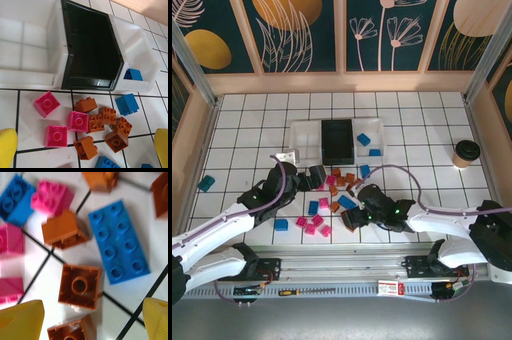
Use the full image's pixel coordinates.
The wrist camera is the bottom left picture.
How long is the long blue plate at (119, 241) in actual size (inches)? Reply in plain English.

The longest visible dimension of the long blue plate at (119, 241) is 2.5in.

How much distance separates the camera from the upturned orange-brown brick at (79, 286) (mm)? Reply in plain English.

The range from the camera to the upturned orange-brown brick at (79, 286) is 124mm.

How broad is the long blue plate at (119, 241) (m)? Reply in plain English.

The long blue plate at (119, 241) is approximately 0.031m in width.

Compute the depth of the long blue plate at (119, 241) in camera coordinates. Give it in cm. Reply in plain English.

The long blue plate at (119, 241) sits 11.4cm from the camera.

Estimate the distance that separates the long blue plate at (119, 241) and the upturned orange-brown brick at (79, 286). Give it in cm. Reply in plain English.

The long blue plate at (119, 241) and the upturned orange-brown brick at (79, 286) sit about 5.0cm from each other.

